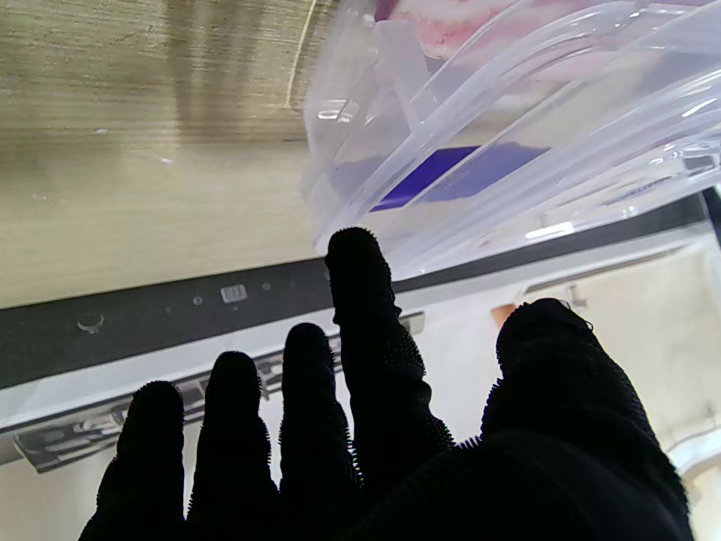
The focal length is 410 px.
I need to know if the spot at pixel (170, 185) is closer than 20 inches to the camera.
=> Yes
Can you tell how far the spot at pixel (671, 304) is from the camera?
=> 76.4 centimetres, roughly.
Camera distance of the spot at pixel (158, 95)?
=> About 15.2 centimetres from the camera.
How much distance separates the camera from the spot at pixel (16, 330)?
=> I'd say 35.1 centimetres.
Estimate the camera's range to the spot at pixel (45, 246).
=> About 25.6 centimetres.
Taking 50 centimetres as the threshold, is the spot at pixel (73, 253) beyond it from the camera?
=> No
